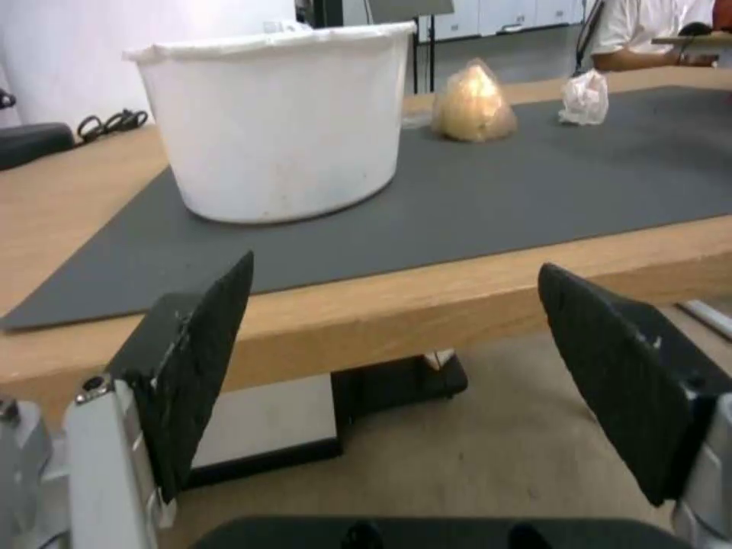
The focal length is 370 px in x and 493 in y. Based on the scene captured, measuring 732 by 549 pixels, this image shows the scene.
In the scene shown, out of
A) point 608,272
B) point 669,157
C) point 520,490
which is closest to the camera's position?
point 608,272

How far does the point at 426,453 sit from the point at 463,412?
0.188m

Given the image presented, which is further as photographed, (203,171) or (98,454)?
(203,171)

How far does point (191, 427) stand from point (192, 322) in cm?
2.0

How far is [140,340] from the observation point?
87mm

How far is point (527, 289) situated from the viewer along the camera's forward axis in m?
0.191

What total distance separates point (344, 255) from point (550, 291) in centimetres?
12.7

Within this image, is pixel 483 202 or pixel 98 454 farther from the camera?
pixel 483 202

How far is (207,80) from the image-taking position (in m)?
0.211

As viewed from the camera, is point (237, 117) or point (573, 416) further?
point (573, 416)

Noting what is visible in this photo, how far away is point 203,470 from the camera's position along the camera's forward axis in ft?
3.573

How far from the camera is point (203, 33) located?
71.9cm

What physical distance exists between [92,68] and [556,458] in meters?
1.360

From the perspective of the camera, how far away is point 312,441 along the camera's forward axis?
3.740ft

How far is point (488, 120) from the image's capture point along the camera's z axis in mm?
391

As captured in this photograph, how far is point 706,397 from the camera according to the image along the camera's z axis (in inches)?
2.76

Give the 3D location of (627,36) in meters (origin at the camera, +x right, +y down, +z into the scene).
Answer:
(1.284, -0.869, 1.795)

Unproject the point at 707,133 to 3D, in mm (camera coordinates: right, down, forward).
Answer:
(348, -107, 372)

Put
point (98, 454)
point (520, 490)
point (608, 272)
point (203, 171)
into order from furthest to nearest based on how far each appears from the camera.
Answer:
1. point (520, 490)
2. point (203, 171)
3. point (608, 272)
4. point (98, 454)

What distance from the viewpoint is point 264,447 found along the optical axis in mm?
1120

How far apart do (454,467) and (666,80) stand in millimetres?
855

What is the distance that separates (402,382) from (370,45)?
3.579ft

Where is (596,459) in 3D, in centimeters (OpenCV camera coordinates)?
(68.4, 41.0, 108.1)
